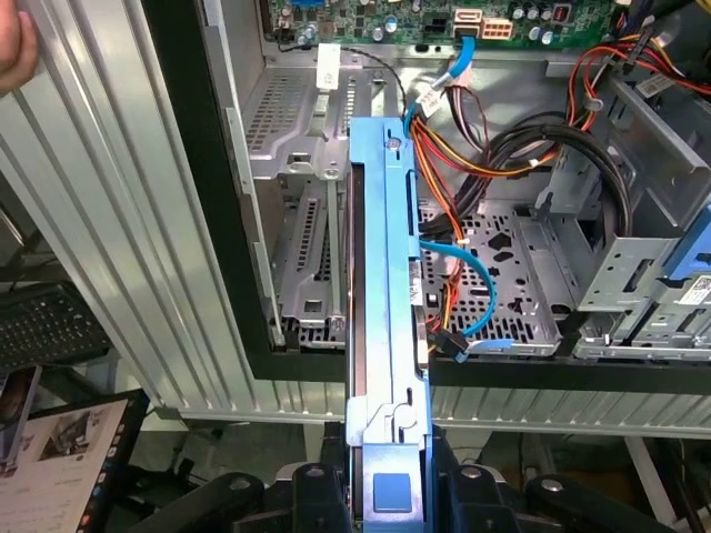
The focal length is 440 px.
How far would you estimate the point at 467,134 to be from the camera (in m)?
0.330

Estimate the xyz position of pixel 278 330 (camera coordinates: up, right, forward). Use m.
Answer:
(-0.038, -0.051, 0.300)

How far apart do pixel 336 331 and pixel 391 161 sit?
17.1 cm

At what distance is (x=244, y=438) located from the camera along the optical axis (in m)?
2.824

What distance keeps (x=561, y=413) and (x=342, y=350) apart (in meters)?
0.546

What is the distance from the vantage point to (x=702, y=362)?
0.300 metres

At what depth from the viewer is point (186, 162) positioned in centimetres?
40.6

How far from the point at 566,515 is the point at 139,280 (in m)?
0.530

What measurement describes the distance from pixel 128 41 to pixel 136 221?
0.186m

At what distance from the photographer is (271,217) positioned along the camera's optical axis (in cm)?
34.8

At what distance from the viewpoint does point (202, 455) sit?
2759 millimetres

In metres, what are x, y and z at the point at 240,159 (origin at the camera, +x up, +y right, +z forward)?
(0.054, -0.053, 0.207)

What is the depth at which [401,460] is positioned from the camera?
12.3cm

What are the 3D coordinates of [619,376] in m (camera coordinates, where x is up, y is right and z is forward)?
(-0.072, 0.188, 0.308)

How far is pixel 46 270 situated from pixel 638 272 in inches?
31.03

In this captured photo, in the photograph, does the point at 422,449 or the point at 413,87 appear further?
the point at 413,87

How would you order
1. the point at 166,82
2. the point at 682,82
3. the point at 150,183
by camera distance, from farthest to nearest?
the point at 150,183, the point at 682,82, the point at 166,82

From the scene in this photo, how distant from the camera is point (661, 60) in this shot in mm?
270

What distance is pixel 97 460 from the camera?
668mm

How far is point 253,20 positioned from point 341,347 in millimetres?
229

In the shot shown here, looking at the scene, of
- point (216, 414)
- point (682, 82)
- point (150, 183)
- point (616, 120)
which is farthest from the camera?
point (216, 414)

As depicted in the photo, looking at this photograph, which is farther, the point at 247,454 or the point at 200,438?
the point at 247,454

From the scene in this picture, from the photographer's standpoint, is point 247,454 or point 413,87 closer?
point 413,87
